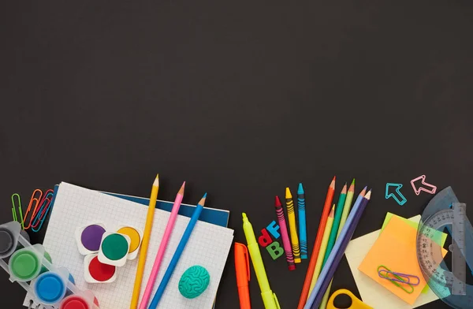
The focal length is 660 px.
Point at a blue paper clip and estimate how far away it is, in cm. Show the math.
Position in the image: (42, 210)
Endpoints: (34, 231), (51, 190)
Apparent span = √((51 − 34)² + (231 − 190)²) = 44 px
Real span ≈ 5.5 cm
Depth = focal length × real span / apparent span = 660 × 5.5 / 44 = 82.5 cm
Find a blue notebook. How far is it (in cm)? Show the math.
Position in the image: (166, 206)
Endpoints: (54, 189), (228, 217)
Apparent span = √((228 − 54)² + (217 − 189)²) = 176 px
Real span ≈ 21.1 cm
Depth = focal length × real span / apparent span = 660 × 21.1 / 176 = 79.1 cm
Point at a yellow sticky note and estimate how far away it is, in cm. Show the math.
Position in the image: (395, 258)
Endpoints: (390, 219), (400, 298)
Apparent span = √((400 − 390)² + (298 − 219)²) = 80 px
Real span ≈ 9.3 cm
Depth = focal length × real span / apparent span = 660 × 9.3 / 80 = 76.7 cm
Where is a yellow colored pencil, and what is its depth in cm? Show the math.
Position in the image: (322, 249)
Endpoints: (307, 298), (334, 204)
Apparent span = √((334 − 307)² + (298 − 204)²) = 98 px
Real span ≈ 11.5 cm
Depth = focal length × real span / apparent span = 660 × 11.5 / 98 = 77.4 cm
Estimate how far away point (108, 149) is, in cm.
81.6
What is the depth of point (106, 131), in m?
0.817
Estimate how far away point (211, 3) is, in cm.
81.0
